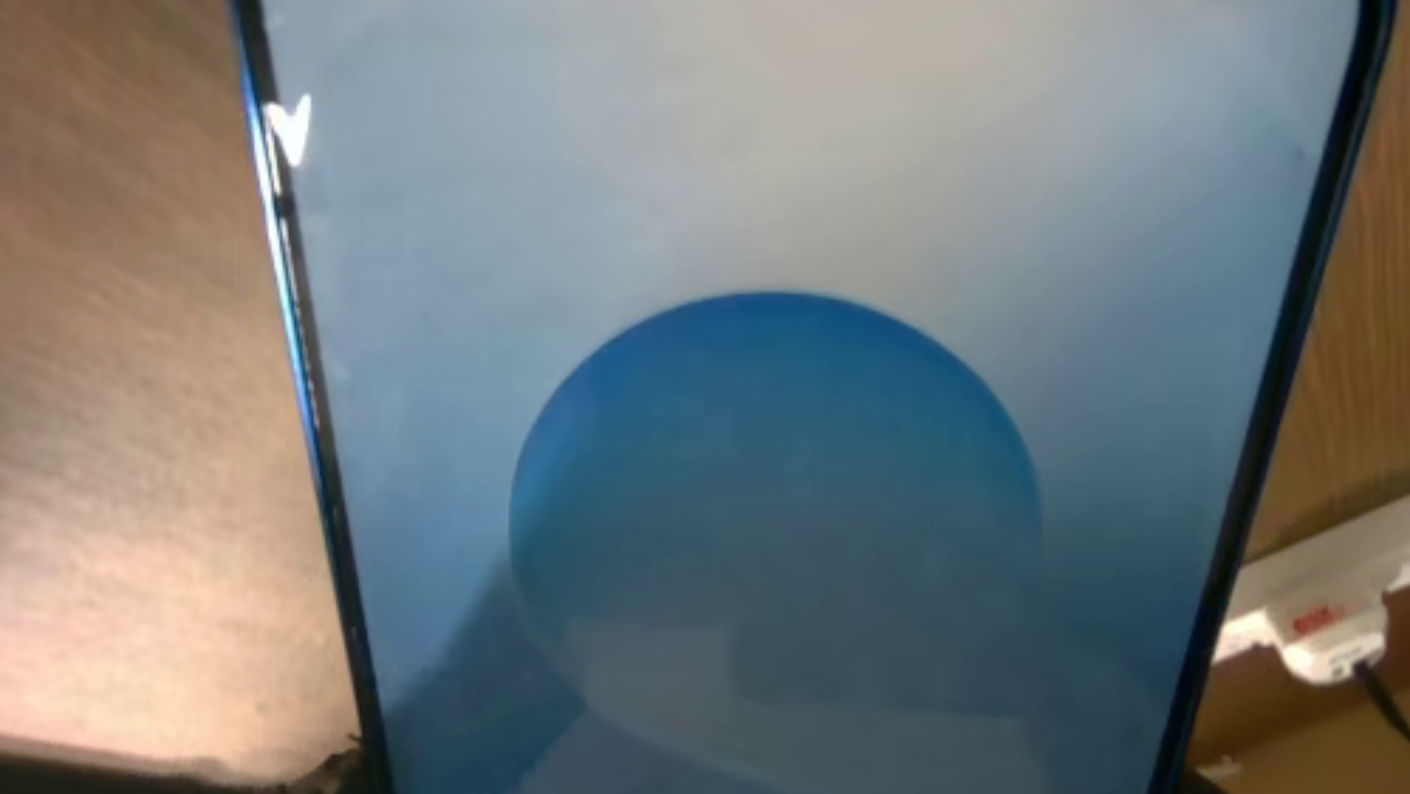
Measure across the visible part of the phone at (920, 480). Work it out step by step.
Physical size ≈ 7.7 cm
Edge pixels: (317, 480), (1258, 480)
Size in the image = 1258 - 317 = 941 px
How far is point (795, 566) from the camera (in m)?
0.077
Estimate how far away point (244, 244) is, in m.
0.204
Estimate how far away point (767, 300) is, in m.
0.068
